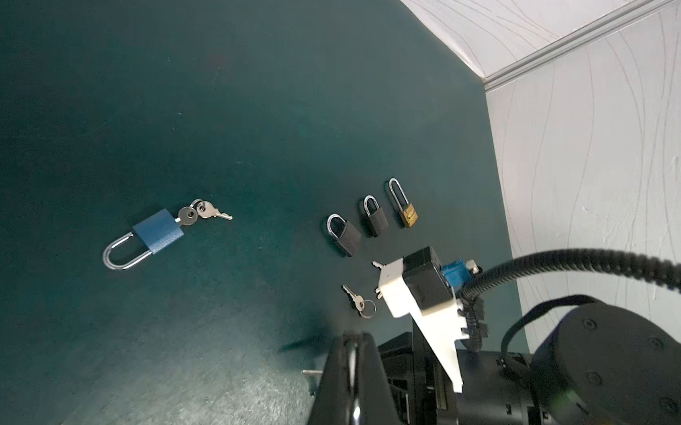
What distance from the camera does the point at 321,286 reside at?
0.30 m

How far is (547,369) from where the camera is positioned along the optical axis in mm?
161

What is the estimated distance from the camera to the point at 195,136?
0.796 ft

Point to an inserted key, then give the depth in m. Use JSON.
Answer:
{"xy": [187, 216], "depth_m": 0.225}

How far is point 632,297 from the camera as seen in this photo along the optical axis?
0.56 meters

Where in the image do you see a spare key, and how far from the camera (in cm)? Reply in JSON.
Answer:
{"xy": [213, 212], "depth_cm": 24.1}

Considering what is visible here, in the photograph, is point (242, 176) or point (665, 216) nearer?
point (242, 176)

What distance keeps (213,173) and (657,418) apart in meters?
0.31

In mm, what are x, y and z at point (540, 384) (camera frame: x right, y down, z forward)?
(127, 101, 172)

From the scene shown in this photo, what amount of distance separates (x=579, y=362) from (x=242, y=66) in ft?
1.14

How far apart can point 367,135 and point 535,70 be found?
653mm

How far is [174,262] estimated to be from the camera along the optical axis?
0.719 ft

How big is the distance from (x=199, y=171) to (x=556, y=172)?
803mm

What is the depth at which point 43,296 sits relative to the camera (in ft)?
0.57

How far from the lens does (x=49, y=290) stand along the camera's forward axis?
17.5 cm

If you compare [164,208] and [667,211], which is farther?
[667,211]

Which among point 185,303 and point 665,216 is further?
point 665,216

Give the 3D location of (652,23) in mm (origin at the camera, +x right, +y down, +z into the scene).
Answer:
(681, -384, 554)

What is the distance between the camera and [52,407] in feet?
0.56
